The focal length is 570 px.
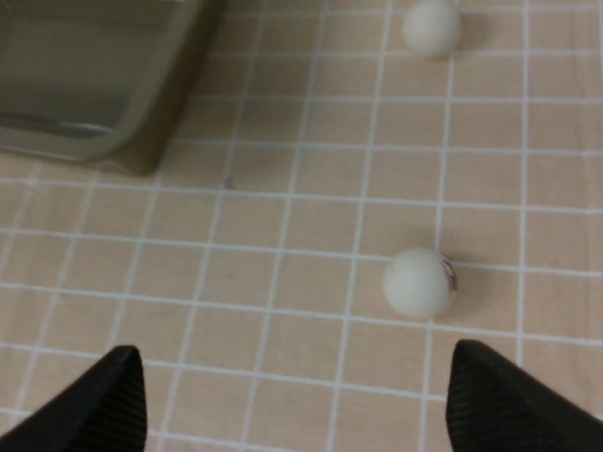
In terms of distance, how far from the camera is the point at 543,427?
0.082 m

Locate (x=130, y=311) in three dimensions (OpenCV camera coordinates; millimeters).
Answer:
(-108, 54, 356)

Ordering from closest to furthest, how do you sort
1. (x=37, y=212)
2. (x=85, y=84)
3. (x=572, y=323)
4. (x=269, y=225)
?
1. (x=572, y=323)
2. (x=269, y=225)
3. (x=37, y=212)
4. (x=85, y=84)

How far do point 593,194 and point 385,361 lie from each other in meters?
0.159

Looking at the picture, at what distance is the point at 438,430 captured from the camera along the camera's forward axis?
30.7 cm

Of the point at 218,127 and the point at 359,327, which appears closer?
the point at 359,327

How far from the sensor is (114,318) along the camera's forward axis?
1.166 feet

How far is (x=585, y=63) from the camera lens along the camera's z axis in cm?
38.5

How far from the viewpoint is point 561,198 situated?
0.350 metres

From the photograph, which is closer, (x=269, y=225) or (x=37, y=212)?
(x=269, y=225)

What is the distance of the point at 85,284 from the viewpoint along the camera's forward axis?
1.206ft

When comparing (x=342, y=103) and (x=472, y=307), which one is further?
(x=342, y=103)

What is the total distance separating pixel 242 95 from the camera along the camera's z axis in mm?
413

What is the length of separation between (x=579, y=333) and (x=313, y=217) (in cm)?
16.4

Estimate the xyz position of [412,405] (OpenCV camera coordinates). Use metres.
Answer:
(0.060, 0.098, 0.314)

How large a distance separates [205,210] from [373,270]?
118mm

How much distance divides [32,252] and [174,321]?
0.117 metres

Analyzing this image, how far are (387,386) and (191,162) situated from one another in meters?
0.198

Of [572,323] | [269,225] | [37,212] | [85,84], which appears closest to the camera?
[572,323]

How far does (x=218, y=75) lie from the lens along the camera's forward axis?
0.423m

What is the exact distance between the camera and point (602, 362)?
1.019ft

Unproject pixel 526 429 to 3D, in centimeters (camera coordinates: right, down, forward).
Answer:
(3.3, 3.0, 8.6)

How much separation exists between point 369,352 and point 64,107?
0.959 feet
